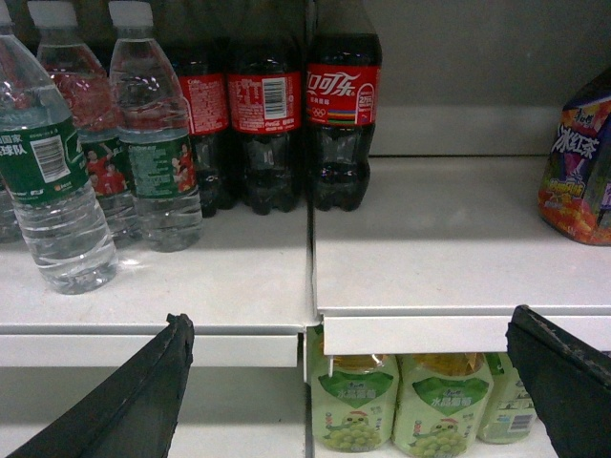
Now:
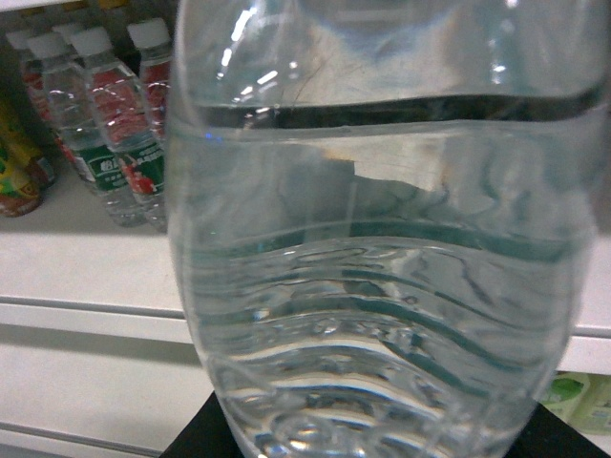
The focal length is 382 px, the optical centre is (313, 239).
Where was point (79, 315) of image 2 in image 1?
out of view
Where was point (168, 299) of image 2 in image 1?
[46, 313]
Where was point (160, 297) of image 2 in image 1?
[35, 312]
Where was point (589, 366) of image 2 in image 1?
[498, 345]
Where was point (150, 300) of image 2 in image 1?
[19, 316]
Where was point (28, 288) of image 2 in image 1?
out of view
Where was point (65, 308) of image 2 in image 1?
out of view
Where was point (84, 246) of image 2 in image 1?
out of view
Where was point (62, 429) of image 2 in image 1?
out of view
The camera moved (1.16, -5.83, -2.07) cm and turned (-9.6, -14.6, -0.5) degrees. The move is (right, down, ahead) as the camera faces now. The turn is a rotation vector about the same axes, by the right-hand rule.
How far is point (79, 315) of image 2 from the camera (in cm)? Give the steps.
Match in image 1: out of view, so can't triangulate
Estimated depth ≈ 40.2 cm
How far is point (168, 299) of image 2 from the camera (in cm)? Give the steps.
Match in image 1: (46, 313)
Lens distortion: small
Corrected for the turn = (46, 313) rotated by (9.6, 14.6, 0.5) degrees = (174, 241)
Parallax in y = 241 - 299 = -58 px
Pixels from centre = 241 - 239 = 2 px
Depth = (focal length × move down - pixels from centre × move ahead) / parallax = (382 × (-5.83) - 2 × (-2.07)) / (-58) = (-2227.06 - (-4.14)) / (-58) = -2222.92 / (-58) = 38.3 cm
